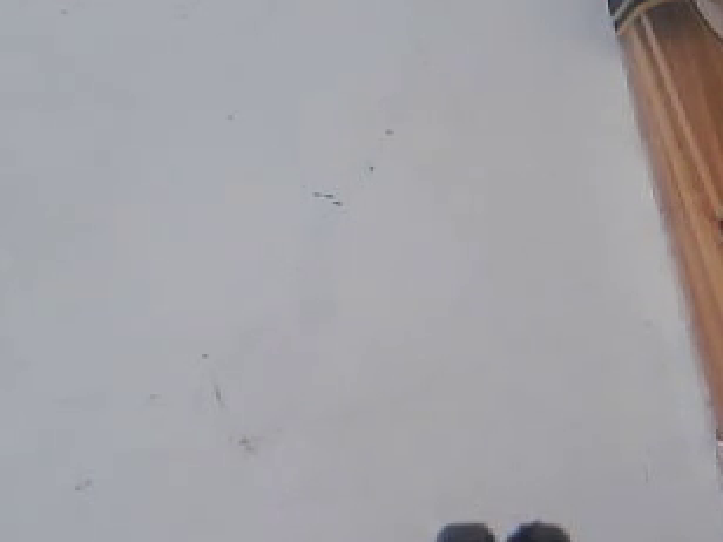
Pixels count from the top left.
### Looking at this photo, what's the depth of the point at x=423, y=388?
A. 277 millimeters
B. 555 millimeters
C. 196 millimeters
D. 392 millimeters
A

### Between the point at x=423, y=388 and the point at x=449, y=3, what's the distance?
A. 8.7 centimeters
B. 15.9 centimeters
B

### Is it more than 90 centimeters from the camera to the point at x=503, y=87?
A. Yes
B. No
B

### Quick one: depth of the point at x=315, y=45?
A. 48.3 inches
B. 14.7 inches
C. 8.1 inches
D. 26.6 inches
B

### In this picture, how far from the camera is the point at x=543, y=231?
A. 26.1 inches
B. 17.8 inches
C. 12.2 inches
C

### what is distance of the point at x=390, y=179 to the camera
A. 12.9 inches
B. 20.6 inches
A

